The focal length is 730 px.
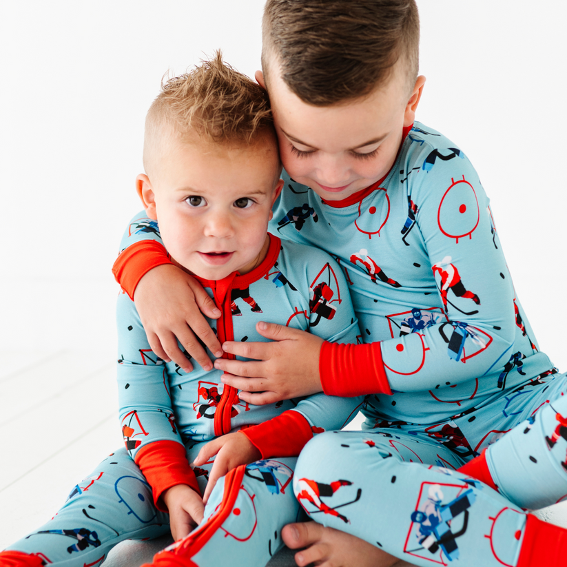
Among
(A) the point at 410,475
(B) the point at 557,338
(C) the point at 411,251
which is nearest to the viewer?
(A) the point at 410,475

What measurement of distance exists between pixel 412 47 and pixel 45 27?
56.5 inches

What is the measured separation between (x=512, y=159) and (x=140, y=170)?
3.40 feet

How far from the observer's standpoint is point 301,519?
33.5 inches

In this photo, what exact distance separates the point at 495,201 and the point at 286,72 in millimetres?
1345

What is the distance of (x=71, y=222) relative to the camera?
83.7 inches

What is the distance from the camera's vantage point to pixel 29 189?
210 centimetres

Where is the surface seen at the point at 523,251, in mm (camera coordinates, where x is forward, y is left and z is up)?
(2087, -676, 91)

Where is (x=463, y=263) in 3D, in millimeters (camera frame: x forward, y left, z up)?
(910, -221, 25)

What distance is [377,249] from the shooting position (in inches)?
38.8

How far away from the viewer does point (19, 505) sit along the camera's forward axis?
41.3 inches

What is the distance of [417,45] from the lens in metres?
0.92

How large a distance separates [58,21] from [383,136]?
1.45 m

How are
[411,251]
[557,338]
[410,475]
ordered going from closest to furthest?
[410,475]
[411,251]
[557,338]

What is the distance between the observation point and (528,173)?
2.01 metres

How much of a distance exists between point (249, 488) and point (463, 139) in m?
1.44

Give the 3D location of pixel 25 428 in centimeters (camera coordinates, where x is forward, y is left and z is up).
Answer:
(137, 49, -27)

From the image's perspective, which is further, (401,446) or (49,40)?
(49,40)

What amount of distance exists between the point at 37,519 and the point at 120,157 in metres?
1.27

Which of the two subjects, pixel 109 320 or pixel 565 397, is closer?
pixel 565 397

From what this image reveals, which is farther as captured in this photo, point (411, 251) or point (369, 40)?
point (411, 251)

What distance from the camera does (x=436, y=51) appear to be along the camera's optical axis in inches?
76.2

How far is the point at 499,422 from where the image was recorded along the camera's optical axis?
952mm
